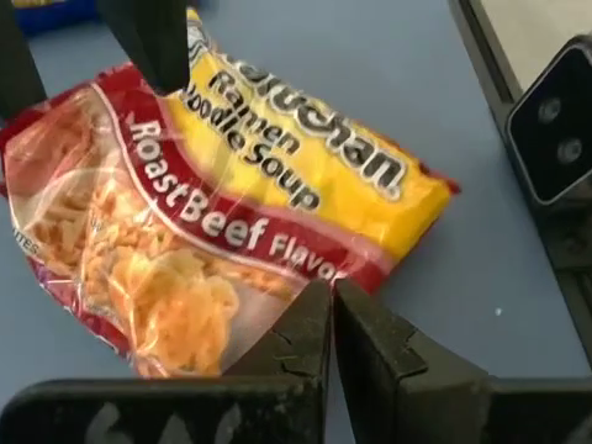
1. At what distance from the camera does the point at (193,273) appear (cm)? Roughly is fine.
11 centimetres.
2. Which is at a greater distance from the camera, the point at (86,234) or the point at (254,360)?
The point at (86,234).
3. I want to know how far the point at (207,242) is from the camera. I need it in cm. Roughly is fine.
11 centimetres.
